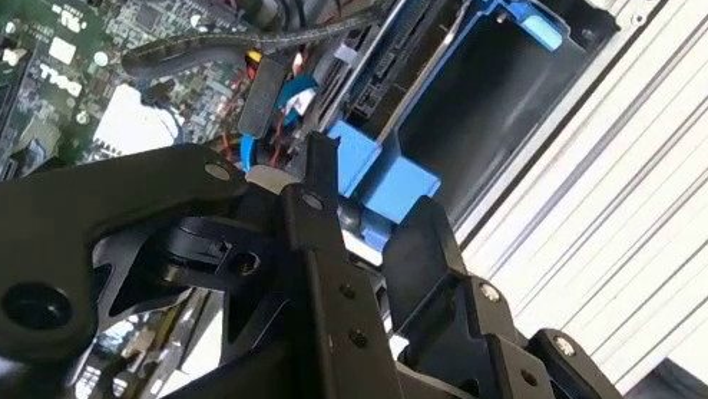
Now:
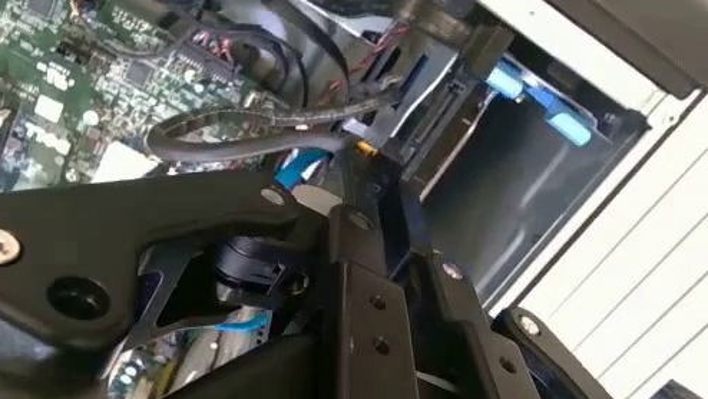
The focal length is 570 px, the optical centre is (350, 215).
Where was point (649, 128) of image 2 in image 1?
[618, 29]
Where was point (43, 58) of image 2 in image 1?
[58, 0]
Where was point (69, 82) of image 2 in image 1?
[82, 24]
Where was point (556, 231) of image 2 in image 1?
[531, 138]
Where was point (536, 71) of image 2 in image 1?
out of view
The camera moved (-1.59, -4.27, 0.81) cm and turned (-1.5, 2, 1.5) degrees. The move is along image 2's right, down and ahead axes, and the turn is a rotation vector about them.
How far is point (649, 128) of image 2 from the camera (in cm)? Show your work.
Same point in image 1: (618, 29)
Lens distortion: small
Without the rotation = (618, 29) rotated by (1.5, -2, -1.5) degrees = (591, 9)
Disparity in y = 9 - 128 = -119 px
Pixels from centre = 9 - 215 = -206 px
Depth = (focal length · move down - pixels from centre · move ahead) / disparity = (570 · (-4.27) - (-206) · 0.81) / (-119) = (-2433.9 - (-166.86)) / (-119) = -2267.04 / (-119) = 19.1 cm
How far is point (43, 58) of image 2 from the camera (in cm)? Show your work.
Same point in image 1: (58, 0)
Lens distortion: small
Without the rotation = (58, 0) rotated by (1.5, -2, -1.5) degrees = (23, -13)
Disparity in y = -13 - 58 = -71 px
Pixels from centre = -13 - 215 = -228 px
Depth = (focal length · move down - pixels from centre · move ahead) / disparity = (570 · (-4.27) - (-228) · 0.81) / (-71) = (-2433.9 - (-184.68)) / (-71) = -2249.22 / (-71) = 31.7 cm
